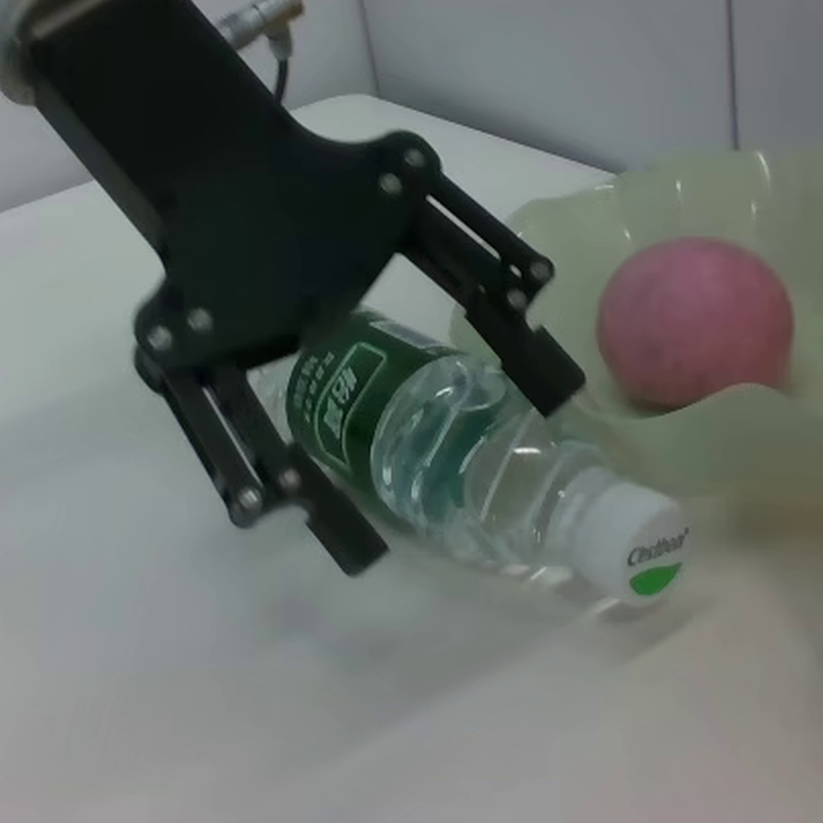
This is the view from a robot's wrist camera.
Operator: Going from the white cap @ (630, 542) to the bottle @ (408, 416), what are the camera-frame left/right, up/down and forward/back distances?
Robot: Left: 2.2 inches / up: 1.2 inches / forward: 2.2 inches
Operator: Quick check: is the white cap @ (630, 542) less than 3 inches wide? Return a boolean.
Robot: True
